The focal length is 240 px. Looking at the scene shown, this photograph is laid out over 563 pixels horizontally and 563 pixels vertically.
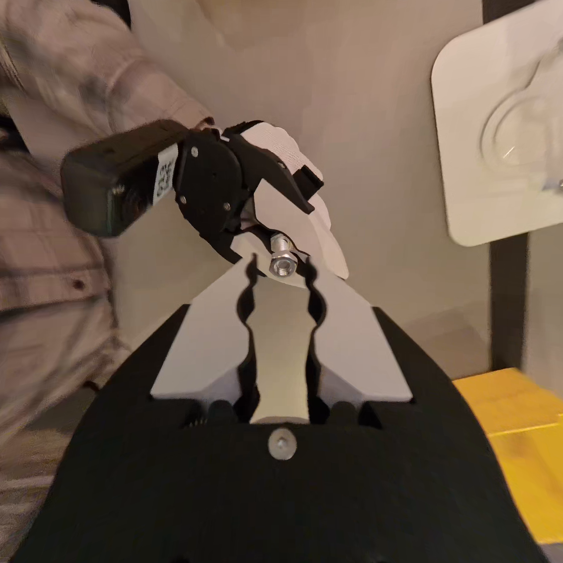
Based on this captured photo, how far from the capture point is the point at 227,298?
9.7 cm

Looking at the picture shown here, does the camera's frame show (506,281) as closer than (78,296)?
No

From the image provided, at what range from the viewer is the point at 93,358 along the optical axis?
371 mm

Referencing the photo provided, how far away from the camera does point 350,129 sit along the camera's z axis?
286mm

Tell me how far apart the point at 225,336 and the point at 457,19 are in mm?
393

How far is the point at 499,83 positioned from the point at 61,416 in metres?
0.84

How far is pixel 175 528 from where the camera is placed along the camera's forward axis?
0.128 ft

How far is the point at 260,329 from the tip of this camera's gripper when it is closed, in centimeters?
25.0

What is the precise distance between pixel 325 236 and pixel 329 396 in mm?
115

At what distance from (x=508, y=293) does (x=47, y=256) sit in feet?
1.91

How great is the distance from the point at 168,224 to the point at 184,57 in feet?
0.65

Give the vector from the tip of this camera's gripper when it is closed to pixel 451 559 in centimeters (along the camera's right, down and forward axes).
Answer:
(2.6, 5.8, -11.6)

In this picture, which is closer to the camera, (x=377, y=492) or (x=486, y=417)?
(x=377, y=492)

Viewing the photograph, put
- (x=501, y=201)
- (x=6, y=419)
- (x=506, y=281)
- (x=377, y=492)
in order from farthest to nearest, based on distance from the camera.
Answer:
(x=506, y=281) → (x=501, y=201) → (x=6, y=419) → (x=377, y=492)

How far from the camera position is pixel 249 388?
0.08 m

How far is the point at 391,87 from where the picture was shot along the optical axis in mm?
270

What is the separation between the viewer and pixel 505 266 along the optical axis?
0.32 m

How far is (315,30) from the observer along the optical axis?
261mm

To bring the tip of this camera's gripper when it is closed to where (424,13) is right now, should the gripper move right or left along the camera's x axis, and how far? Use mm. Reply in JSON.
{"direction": "right", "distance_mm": 150}

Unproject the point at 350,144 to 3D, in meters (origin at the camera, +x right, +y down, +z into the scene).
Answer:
(0.085, -0.169, 0.291)

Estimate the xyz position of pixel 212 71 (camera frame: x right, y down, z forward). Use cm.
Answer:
(-8.3, -25.0, 28.2)

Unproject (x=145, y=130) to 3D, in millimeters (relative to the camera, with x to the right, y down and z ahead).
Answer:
(-87, -96, 150)

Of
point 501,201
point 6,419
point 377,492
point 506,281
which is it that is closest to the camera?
point 377,492

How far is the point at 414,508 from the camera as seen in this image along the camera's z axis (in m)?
0.04

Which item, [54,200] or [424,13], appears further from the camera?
[54,200]

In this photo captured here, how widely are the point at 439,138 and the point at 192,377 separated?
0.36m

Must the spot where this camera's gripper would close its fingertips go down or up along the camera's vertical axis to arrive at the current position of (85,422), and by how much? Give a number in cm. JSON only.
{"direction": "down", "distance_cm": 4.8}
